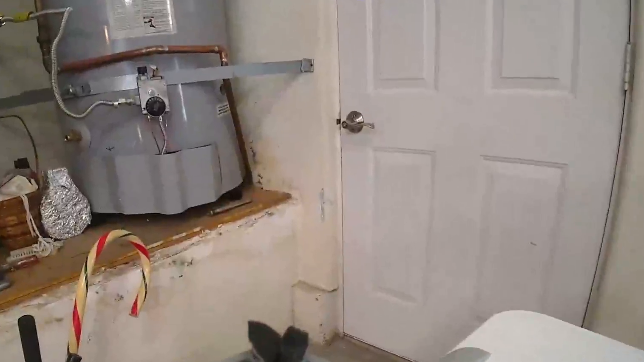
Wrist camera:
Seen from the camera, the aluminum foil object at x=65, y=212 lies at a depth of 125.4 cm.
